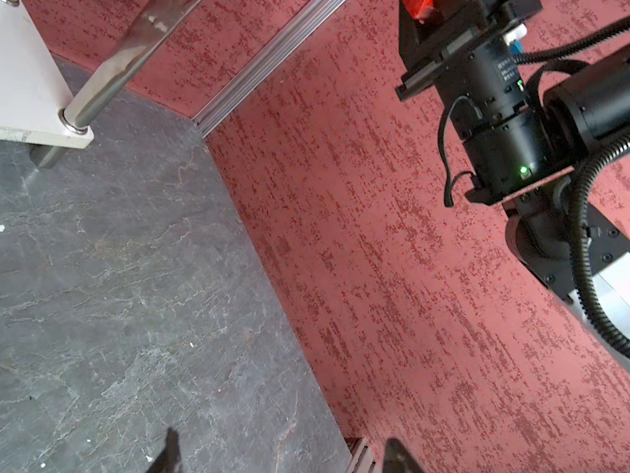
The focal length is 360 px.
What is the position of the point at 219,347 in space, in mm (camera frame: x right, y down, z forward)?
(-135, 146, 486)

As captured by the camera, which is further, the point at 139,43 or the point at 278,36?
the point at 278,36

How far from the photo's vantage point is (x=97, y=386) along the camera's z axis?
0.32 metres

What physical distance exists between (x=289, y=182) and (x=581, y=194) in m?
0.57

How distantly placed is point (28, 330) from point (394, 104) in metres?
0.65

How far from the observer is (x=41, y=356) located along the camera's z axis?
288mm

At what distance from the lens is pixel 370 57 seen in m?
0.72

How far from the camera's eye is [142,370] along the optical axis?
14.35 inches

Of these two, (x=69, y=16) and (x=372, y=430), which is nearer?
(x=69, y=16)

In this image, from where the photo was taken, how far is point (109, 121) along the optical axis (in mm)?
531

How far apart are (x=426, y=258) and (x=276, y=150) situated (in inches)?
14.61

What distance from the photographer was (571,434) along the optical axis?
594 millimetres

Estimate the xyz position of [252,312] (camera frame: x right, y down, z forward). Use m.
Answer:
(-0.110, 0.121, 0.603)

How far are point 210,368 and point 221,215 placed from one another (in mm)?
308

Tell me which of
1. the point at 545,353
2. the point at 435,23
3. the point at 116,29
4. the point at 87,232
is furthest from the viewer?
the point at 545,353

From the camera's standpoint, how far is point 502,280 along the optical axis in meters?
0.63

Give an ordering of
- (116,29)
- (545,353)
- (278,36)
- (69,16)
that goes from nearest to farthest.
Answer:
1. (69,16)
2. (116,29)
3. (545,353)
4. (278,36)

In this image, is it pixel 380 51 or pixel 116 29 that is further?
pixel 380 51

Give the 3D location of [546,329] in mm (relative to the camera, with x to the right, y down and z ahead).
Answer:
(367, 142, 610)

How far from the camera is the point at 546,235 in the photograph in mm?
279

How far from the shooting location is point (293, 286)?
0.77 metres

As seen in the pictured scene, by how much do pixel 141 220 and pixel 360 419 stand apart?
0.54 metres

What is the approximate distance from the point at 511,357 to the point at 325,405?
1.059ft
